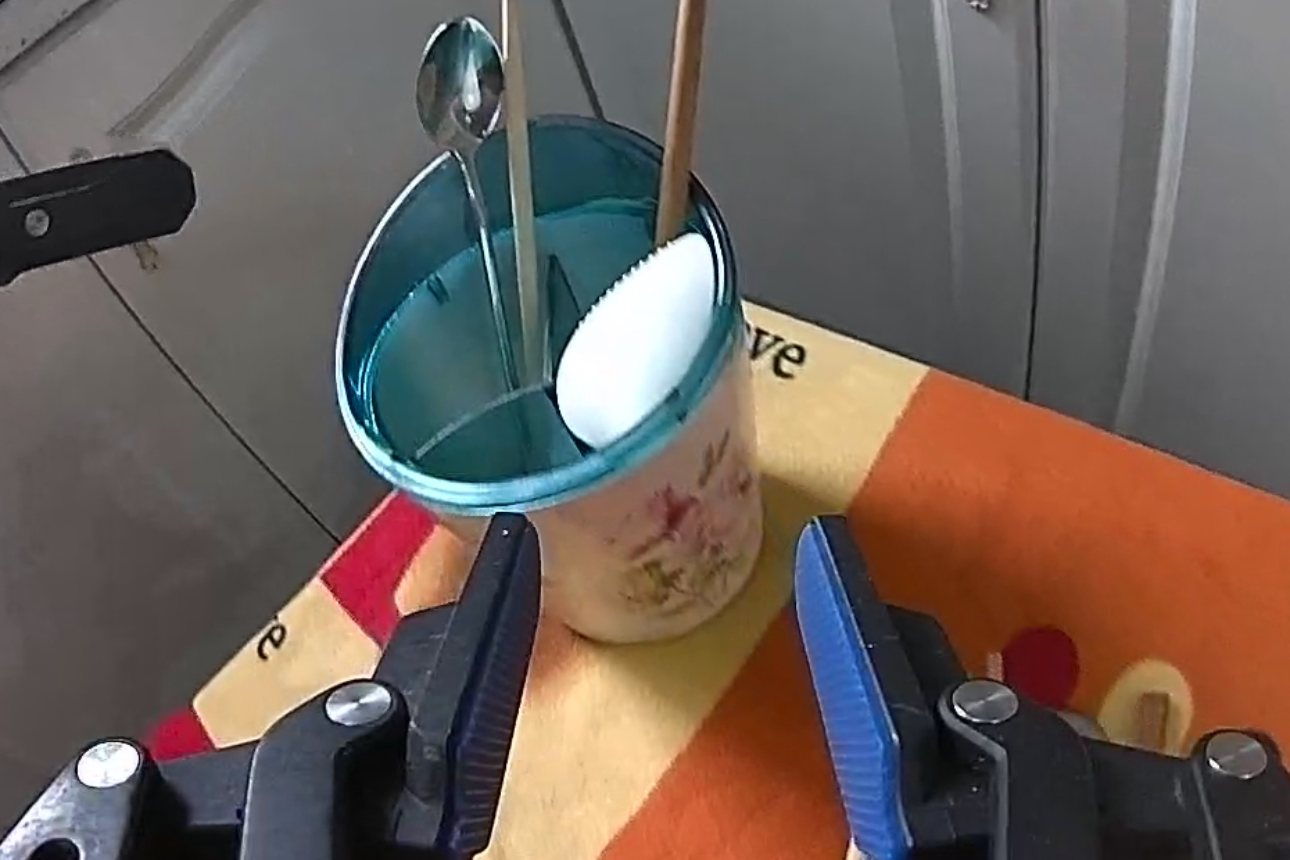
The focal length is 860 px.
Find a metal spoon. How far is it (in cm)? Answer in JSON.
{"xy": [461, 90], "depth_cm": 24.8}
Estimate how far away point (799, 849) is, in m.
0.221
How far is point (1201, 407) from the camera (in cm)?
57.2
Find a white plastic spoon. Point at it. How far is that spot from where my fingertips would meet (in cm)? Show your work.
Where the fingertips would meet: pixel (659, 560), depth ~ 12.9 cm
White plastic spoon: pixel (641, 354), depth ~ 19.5 cm
Forward = object depth - fingertip depth = 19.5 - 12.9 = 6.6 cm
Right of the fingertips ~ -0.4 cm
Down from the fingertips ~ -3.0 cm
Total distance = sqrt(forward**2 + right**2 + down**2) = sqrt(6.6**2 + (-0.4)**2 + (-3.0)**2) = 7.3 cm
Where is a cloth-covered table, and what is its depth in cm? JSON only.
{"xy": [1272, 659], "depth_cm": 20.8}
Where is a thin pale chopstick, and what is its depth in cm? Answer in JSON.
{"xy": [519, 146], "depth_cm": 25.9}
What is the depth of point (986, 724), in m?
0.074
